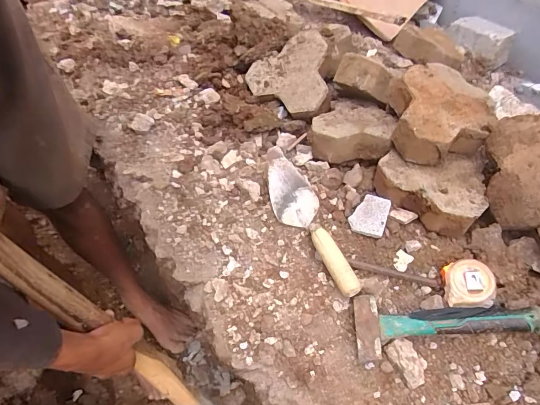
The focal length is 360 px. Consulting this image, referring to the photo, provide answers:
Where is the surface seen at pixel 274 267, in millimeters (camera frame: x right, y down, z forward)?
(11, 115, 632)

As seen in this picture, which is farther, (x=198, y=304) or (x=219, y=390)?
(x=219, y=390)

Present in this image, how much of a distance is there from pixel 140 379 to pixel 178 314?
0.163 meters

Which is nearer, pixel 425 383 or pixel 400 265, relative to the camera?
pixel 425 383

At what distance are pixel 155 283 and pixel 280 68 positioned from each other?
692 millimetres

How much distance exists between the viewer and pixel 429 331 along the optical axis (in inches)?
20.78

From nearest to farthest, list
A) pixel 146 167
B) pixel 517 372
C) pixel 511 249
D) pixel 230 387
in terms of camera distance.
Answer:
pixel 517 372, pixel 511 249, pixel 146 167, pixel 230 387

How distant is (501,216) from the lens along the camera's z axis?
0.579 metres

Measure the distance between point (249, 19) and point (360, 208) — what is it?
53.6 cm

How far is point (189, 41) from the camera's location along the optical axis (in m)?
0.972

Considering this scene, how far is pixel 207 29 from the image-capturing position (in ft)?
3.152

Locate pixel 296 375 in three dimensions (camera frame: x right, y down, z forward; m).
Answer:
(0.042, 0.265, 0.541)

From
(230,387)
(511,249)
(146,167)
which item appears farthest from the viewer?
(230,387)

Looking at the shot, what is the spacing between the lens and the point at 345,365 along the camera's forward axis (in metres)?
0.553

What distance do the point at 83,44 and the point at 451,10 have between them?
1159 millimetres

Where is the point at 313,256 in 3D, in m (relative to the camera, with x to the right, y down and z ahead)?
(0.081, 0.099, 0.645)

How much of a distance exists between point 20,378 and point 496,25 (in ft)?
4.895

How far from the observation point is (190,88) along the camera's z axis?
0.903m

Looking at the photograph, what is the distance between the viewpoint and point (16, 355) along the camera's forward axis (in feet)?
1.219

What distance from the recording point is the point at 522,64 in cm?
113.5

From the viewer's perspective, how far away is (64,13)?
44.96 inches

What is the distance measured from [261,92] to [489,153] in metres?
0.497

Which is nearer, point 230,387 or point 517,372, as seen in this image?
point 517,372
